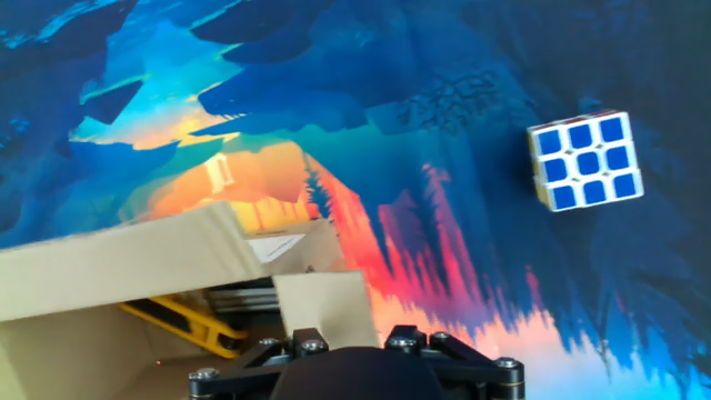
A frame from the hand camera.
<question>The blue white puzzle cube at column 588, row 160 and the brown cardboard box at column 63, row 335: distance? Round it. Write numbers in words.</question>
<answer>Forty centimetres</answer>
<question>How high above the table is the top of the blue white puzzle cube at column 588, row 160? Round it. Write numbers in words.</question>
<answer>Six centimetres</answer>
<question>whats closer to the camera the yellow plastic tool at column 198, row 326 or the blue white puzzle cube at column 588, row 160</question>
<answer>The blue white puzzle cube</answer>
